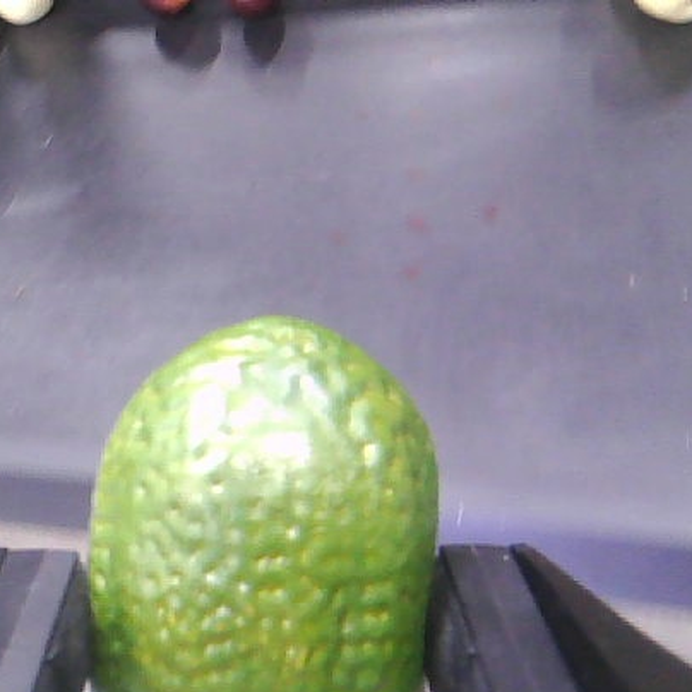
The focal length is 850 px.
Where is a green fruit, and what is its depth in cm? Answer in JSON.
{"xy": [264, 523], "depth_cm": 10.4}
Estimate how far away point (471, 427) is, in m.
0.539
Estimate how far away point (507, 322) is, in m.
0.580
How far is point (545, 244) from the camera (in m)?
0.612
